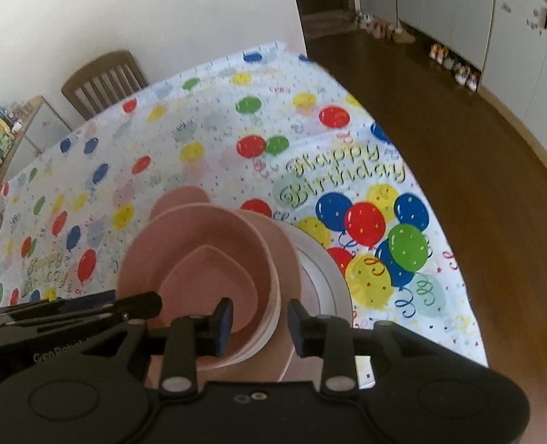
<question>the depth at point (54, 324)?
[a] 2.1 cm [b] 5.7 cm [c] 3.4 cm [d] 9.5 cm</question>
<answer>d</answer>
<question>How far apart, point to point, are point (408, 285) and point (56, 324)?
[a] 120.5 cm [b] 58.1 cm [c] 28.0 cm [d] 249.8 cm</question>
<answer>c</answer>
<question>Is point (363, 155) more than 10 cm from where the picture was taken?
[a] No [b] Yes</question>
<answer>b</answer>
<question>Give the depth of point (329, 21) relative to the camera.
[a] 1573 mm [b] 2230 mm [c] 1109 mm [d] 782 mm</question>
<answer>b</answer>
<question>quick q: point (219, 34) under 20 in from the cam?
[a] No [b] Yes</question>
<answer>a</answer>
